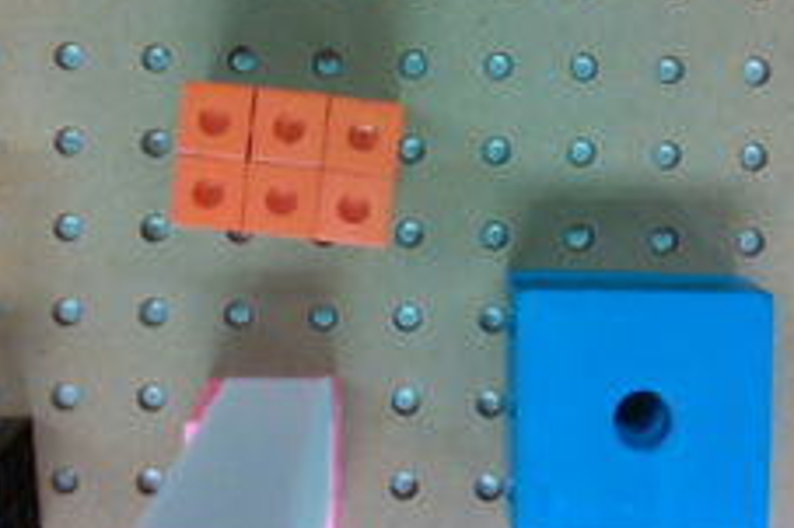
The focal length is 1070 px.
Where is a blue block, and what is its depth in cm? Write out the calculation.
Pixel: (638, 372)
Endpoints: (512, 407), (771, 407)
Span in pixels = 771 - 512 = 259 px
True span ≈ 7.0 cm
Depth = focal length * true span / span in pixels = 1070 * 7.0 / 259 = 28.9 cm
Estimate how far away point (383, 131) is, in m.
0.280
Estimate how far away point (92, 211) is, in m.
0.319
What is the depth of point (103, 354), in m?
0.321
